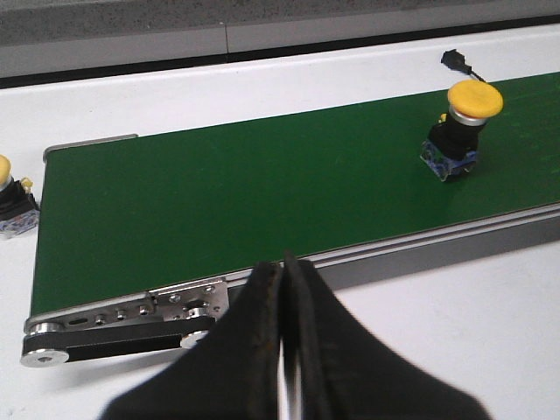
[request] Pushing it away from the image centre, which direction does the yellow button at <475, 98> go: left or right? Answer in JSON.
[reply] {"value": "right"}
[request] In the picture, is moving to the yellow button at <475, 98> from the centre a move away from or towards the left edge? Answer in JSON.
[reply] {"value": "away from"}
